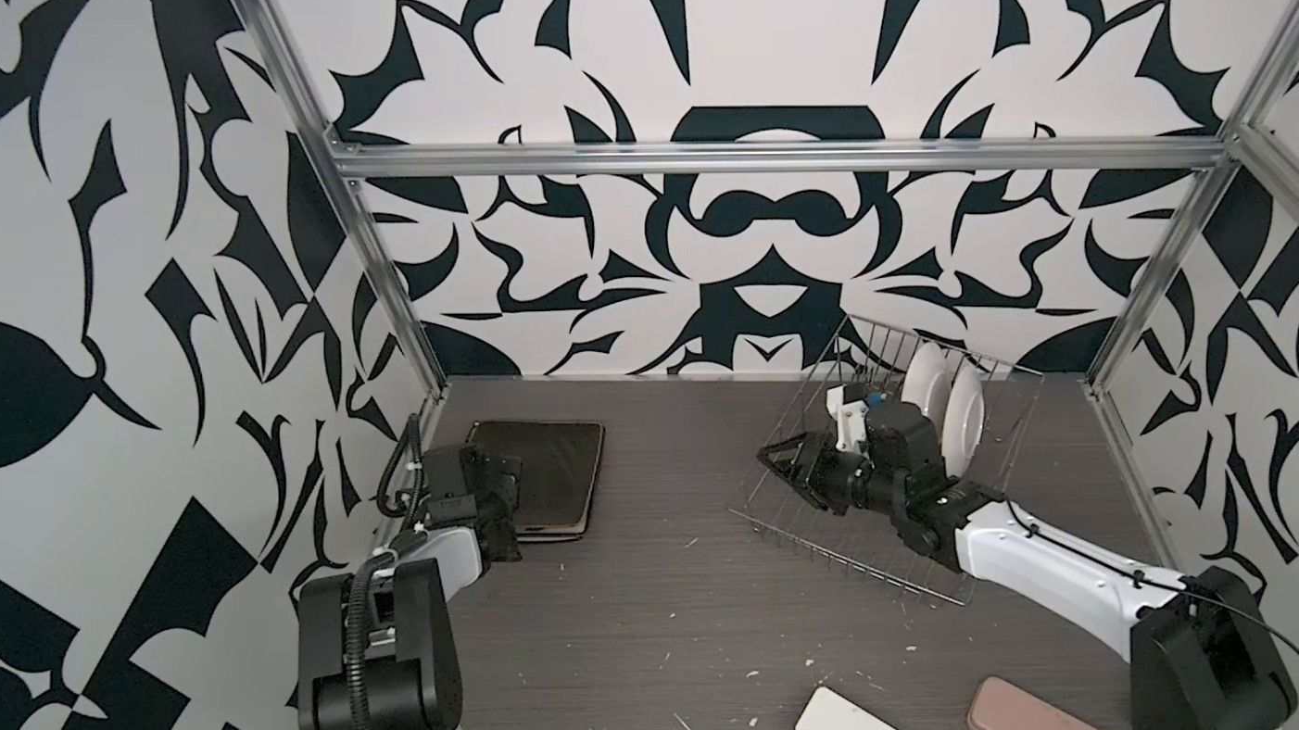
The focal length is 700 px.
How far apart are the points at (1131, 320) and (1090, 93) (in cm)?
41.2
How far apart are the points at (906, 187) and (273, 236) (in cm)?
83.9
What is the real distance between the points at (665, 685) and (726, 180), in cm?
70.7
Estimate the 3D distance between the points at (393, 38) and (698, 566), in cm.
77.9
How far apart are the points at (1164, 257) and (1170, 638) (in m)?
0.829
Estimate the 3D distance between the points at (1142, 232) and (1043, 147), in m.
0.232
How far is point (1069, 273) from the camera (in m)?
1.132
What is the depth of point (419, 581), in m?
0.510
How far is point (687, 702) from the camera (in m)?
0.878
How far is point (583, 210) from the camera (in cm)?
104.5
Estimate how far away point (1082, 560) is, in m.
0.547
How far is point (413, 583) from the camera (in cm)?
50.9
